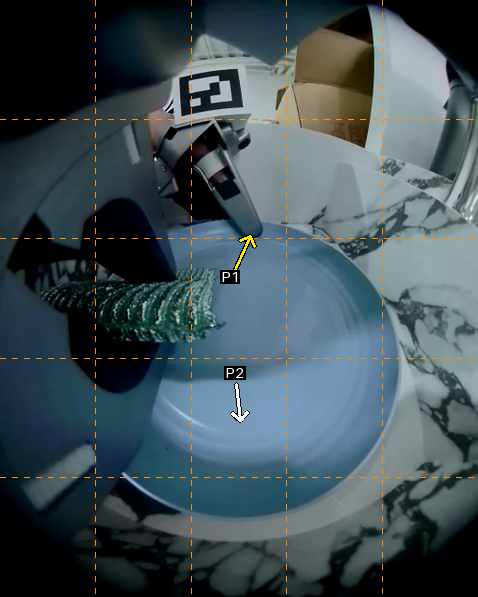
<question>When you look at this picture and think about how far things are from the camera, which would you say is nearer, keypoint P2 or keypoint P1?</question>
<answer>Keypoint P2 is closer to the camera.</answer>
